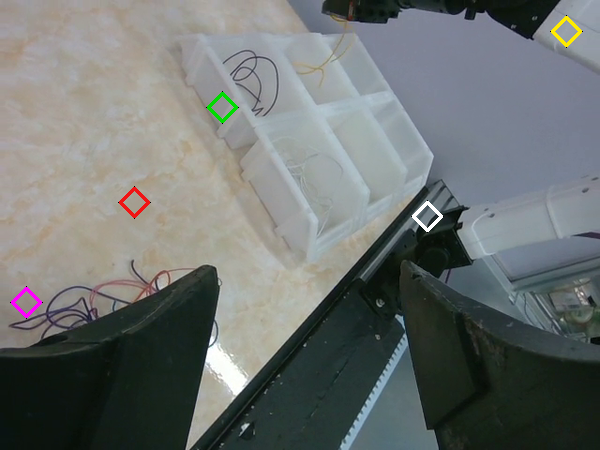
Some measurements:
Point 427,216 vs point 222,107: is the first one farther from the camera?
Yes
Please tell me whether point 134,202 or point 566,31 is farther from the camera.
point 134,202
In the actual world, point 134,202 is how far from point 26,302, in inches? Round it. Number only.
6
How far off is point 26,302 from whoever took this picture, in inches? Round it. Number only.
13
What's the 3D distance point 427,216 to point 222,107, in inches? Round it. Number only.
18
